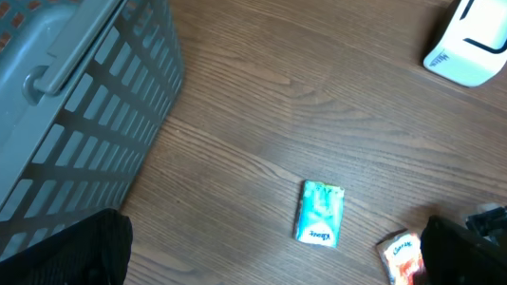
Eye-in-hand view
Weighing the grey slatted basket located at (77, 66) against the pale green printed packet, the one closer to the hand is the grey slatted basket.
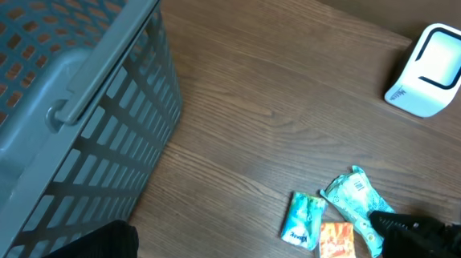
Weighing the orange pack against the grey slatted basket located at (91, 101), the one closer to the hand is the grey slatted basket.
